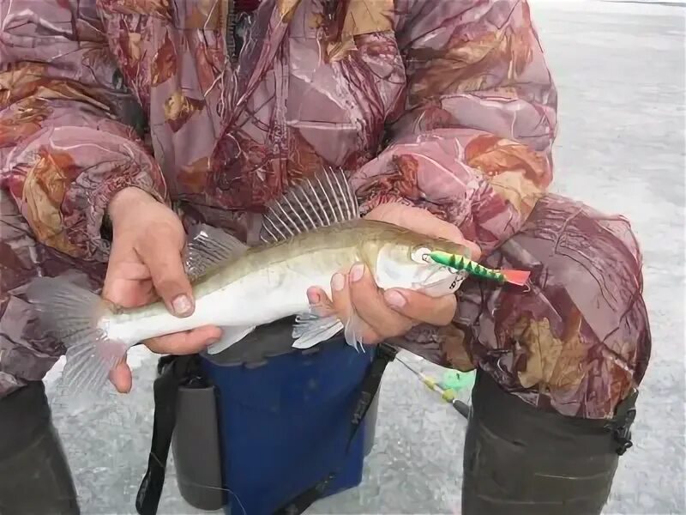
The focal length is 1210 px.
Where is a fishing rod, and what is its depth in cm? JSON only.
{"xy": [439, 390], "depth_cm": 151.2}
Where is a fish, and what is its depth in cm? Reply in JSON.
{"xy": [253, 280], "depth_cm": 100.9}
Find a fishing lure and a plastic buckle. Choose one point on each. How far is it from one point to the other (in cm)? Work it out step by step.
Fishing lure: at (478, 268), depth ≈ 94.3 cm
Plastic buckle: at (625, 433), depth ≈ 108.7 cm
Difference across the image ≈ 21.1 cm
Depth difference = 108.7 − 94.3 = 14.4 cm
Distance = √(difference across the image² + depth difference²) = √(21.1² + 14.4²) = 25.5 cm
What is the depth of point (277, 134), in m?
1.163
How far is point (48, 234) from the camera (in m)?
1.102
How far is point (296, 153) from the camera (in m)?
1.173
